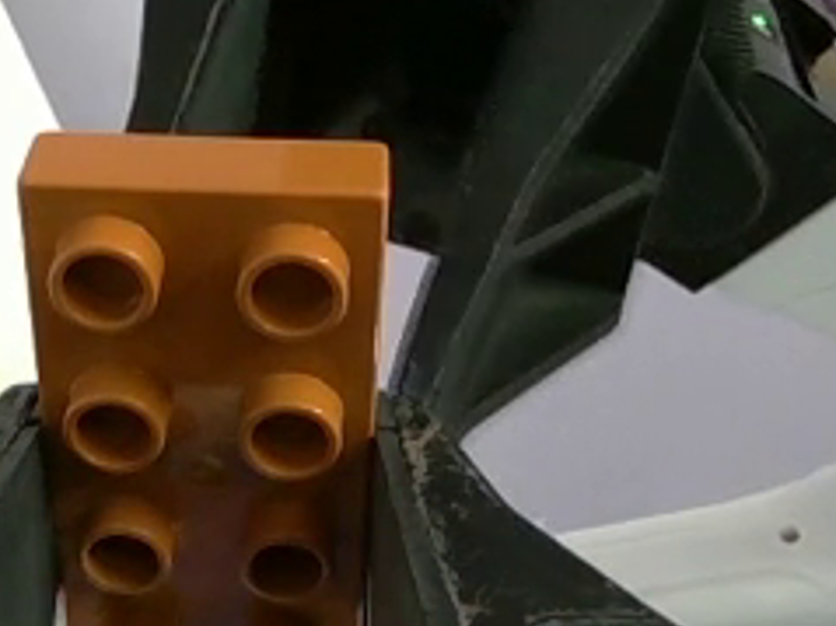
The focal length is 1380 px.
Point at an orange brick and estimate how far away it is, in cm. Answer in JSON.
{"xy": [201, 271], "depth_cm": 11.9}
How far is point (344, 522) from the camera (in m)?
0.14
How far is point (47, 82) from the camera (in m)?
0.80
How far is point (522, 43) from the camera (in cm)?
17.5
